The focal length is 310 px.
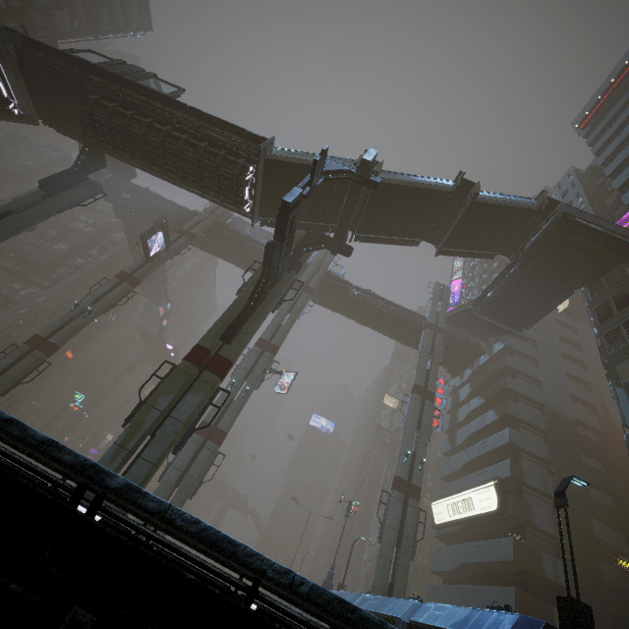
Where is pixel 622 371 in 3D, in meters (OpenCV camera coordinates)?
(19.72, 3.68, 20.12)

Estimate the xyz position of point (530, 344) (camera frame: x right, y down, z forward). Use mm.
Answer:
(25723, 3574, 37500)

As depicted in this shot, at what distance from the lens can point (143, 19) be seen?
4547cm

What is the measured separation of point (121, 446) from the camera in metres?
12.5

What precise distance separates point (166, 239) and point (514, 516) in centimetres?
3959

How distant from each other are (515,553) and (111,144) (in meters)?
39.5

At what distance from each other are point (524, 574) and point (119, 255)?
69.9 metres

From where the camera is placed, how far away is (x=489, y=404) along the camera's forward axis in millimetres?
34531

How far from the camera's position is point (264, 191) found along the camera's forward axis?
20625mm

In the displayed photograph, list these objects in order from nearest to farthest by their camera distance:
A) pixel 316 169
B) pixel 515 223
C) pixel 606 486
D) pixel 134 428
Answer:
pixel 134 428 < pixel 316 169 < pixel 515 223 < pixel 606 486

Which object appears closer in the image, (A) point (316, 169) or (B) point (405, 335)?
(A) point (316, 169)

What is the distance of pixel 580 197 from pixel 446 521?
36.6 metres

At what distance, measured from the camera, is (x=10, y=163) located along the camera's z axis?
6456 cm

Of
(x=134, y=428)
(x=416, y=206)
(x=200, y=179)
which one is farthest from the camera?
(x=416, y=206)

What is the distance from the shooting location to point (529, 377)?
33875 mm

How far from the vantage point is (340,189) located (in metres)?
21.4

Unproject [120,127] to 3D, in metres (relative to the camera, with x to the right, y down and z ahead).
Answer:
(-12.13, -11.70, 19.66)

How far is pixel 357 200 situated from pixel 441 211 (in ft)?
24.9

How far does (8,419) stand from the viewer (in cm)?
295

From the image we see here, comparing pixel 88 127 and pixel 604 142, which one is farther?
pixel 604 142

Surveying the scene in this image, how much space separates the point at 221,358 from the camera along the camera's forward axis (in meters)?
15.8

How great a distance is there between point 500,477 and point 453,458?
8824 millimetres
